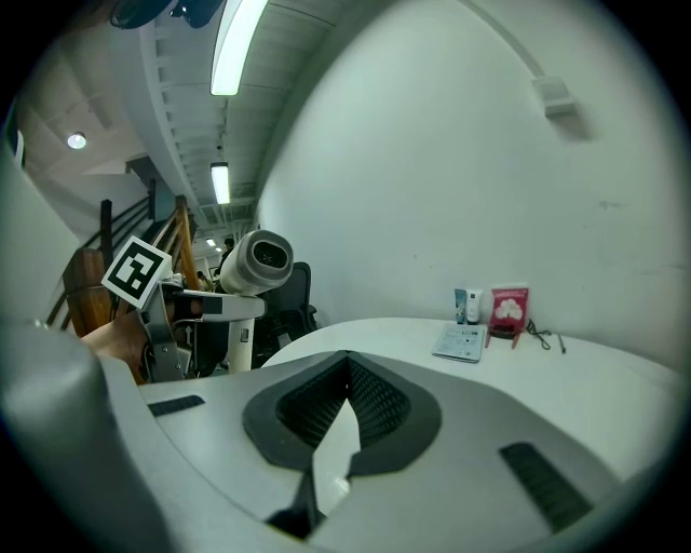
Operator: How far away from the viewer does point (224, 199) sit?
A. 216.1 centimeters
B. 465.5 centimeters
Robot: A
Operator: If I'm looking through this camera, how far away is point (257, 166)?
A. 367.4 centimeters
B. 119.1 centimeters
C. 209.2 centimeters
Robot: C
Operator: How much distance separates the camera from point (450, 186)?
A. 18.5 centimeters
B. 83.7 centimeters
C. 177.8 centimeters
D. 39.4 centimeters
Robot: D
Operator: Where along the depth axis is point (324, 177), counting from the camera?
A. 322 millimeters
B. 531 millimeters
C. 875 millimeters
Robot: C
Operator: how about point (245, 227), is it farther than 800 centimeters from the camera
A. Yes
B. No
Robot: B
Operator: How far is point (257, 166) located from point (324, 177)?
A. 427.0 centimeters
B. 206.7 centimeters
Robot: B
